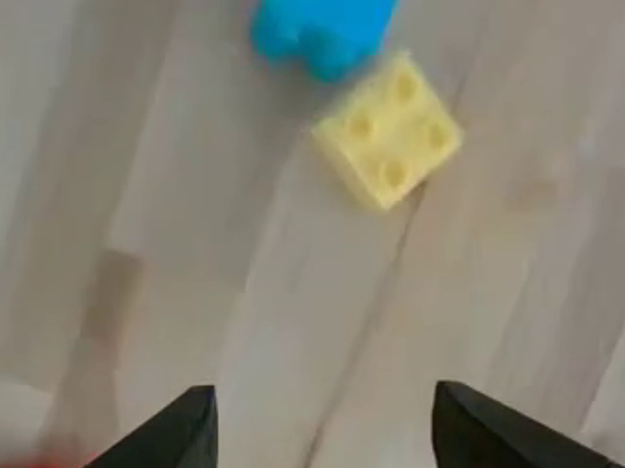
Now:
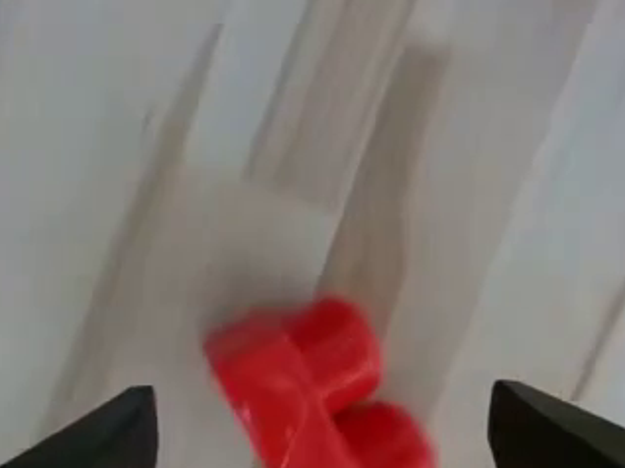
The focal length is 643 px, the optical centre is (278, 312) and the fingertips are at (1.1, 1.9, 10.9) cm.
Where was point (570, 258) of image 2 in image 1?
[264, 419]
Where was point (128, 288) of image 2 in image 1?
out of view
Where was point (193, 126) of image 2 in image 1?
out of view
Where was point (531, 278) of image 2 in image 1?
[231, 436]
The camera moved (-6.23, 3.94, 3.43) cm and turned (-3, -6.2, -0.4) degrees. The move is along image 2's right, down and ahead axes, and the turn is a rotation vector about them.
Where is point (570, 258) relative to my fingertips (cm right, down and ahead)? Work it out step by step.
Match in image 1: (264, 419)
Lens distortion: small
Without the rotation = (264, 419) rotated by (3, 6.2, 0.4) degrees = (333, 385)
Shift in x = 333 − 570 = -237 px
Pixels from centre = 333 − 278 = 55 px
Depth = (focal length × move right − pixels from centre × move ahead) / shift = (643 × (-6.23) − 55 × 3.43) / (-237) = (-4005.89 − 188.65) / (-237) = -4194.54 / (-237) = 17.7 cm
Right of the camera = (x − centre x) × depth / focal length = (570 − 278) × 17.7 / 643 = 8.0 cm
Down from the camera = (y − centre y) × depth / focal length = (258 − 312) × 17.7 / 643 = -1.5 cm
Offset = (right, down, depth) − fingertips = (8.0, -1.5, 17.7) − (1.1, 1.9, 10.9) = (6.9, -3.4, 6.8) cm
If I closed now, would that point be between the fingertips? no
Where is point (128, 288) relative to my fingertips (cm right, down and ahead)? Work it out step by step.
Match in image 1: out of view, so can't triangulate
Depth ≈ 16.5 cm
Right of the camera = (x − centre x) × depth / focal length = (128 − 278) × 16.5 / 643 = -3.8 cm
Down from the camera = (y − centre y) × depth / focal length = (288 − 312) × 16.5 / 643 = -0.6 cm
Offset = (right, down, depth) − fingertips = (-3.8, -0.6, 16.5) − (1.1, 1.9, 10.9) = (-4.9, -2.5, 5.6) cm
If I closed now, would that point be between the fingertips? no
